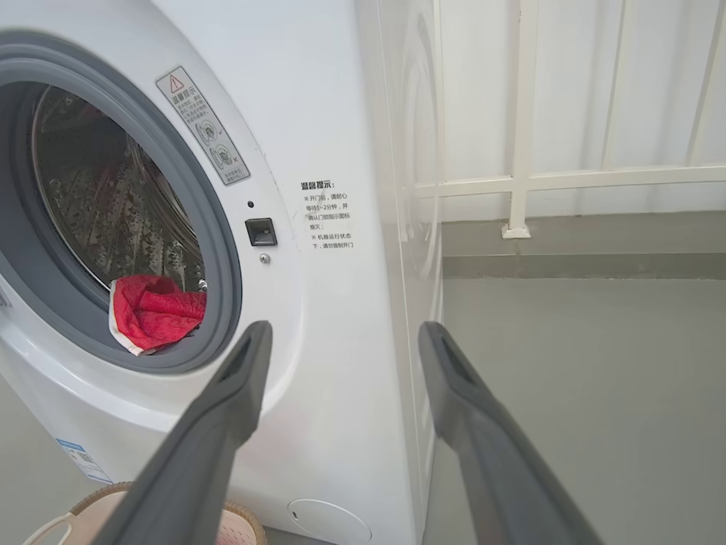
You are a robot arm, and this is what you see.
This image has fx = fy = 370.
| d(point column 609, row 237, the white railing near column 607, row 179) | 15.0 cm |
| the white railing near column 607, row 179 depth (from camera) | 91.5 cm |
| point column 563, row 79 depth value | 83.8 cm |
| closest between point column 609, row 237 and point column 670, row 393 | Point column 670, row 393 |
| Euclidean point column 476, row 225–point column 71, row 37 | 101.2 cm |
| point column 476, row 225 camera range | 109.3 cm |
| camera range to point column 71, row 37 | 22.9 cm |
